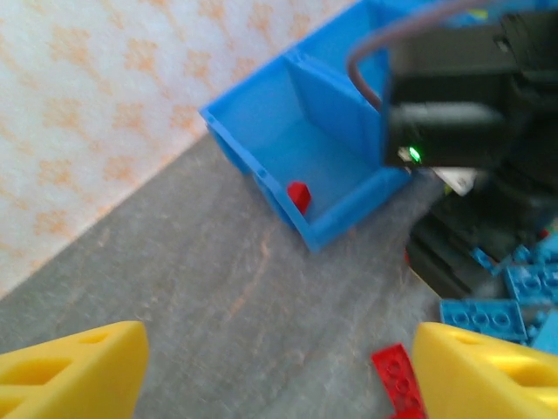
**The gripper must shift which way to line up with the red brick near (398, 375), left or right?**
Right

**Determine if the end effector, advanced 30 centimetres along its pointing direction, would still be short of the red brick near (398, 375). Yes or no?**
No

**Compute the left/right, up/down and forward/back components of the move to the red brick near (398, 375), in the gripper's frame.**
10.7 centimetres right; 19.3 centimetres down; 14.2 centimetres forward

